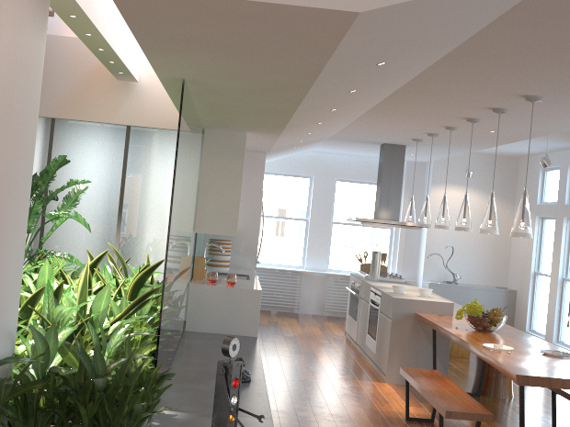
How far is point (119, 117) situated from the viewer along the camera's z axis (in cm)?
808

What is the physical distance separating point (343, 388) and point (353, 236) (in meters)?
5.59

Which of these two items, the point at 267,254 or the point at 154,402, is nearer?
the point at 154,402

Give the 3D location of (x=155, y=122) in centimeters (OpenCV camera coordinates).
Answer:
(-129, -91, 811)

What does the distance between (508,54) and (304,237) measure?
855cm

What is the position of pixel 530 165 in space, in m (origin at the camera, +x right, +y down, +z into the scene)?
(3.57, -0.70, 11.88)

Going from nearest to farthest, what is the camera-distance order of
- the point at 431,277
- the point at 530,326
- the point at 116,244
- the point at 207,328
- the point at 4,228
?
1. the point at 4,228
2. the point at 207,328
3. the point at 116,244
4. the point at 530,326
5. the point at 431,277

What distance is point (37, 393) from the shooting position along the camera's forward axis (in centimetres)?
383

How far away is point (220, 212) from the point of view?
7585mm

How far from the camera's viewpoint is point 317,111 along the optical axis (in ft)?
20.1

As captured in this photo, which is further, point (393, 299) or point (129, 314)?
point (393, 299)

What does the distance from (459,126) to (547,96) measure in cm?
210

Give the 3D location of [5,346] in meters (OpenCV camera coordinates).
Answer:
(-1.35, 0.64, 3.92)

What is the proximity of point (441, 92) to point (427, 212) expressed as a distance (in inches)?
112

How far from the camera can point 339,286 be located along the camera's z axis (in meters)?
12.7

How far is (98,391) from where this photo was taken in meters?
3.89

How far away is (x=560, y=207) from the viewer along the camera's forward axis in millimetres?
10678

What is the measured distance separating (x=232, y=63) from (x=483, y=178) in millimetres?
8954

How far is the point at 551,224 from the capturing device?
36.9ft

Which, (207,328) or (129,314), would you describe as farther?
(207,328)

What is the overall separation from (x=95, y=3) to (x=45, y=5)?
1.56m

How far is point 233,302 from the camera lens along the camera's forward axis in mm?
7600

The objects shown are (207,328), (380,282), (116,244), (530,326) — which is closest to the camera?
(207,328)
